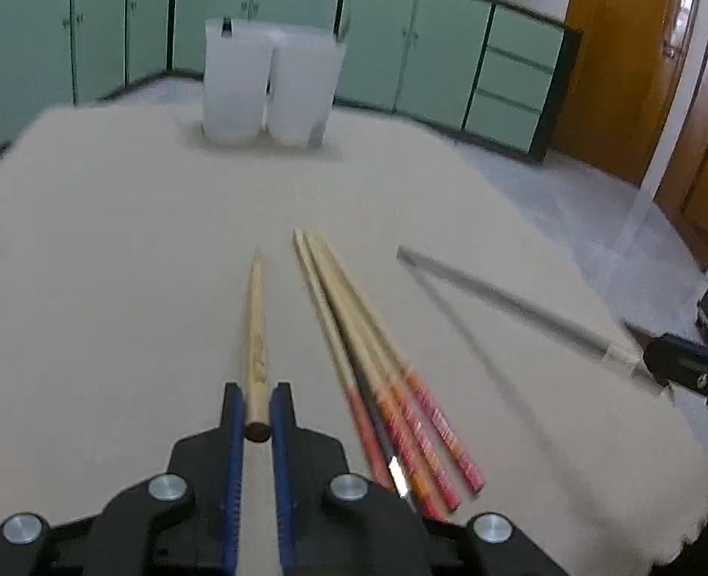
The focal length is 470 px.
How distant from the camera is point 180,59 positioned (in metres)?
2.335

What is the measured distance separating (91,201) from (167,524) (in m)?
0.361

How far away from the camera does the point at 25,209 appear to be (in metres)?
0.320

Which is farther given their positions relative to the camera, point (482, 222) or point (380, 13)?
point (380, 13)

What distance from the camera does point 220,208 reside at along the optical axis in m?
0.379

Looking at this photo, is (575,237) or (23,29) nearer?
(23,29)

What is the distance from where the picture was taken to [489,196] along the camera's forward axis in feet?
1.752

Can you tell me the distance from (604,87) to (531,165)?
0.899 m

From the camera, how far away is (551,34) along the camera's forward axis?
1.931m

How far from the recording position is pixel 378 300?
332mm

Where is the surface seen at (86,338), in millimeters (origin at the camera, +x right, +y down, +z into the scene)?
(-155, 30, 241)

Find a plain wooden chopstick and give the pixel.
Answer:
[255, 331]

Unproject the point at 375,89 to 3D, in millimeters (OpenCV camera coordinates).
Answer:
(146, -1029, 2292)

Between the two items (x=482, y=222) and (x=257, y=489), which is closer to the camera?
(x=257, y=489)

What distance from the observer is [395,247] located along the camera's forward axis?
39.2 cm

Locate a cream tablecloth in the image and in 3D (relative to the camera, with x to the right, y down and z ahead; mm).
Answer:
[102, 258], at (-177, -21, 297)

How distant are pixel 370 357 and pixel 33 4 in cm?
181.6

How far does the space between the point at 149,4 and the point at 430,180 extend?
2235 millimetres

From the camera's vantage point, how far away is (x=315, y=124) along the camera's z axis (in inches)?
20.62
